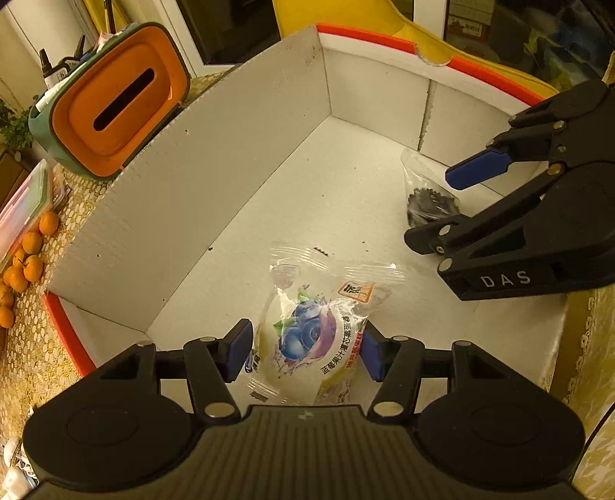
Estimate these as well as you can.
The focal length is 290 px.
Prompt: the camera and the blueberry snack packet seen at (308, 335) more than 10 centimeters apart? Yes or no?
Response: yes

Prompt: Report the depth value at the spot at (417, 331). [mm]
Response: 180

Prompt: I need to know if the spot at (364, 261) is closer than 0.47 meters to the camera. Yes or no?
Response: yes

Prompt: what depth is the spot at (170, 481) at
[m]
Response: 0.035

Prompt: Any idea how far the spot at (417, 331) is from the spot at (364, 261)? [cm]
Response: 6.3

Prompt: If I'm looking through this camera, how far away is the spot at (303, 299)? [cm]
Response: 13.7

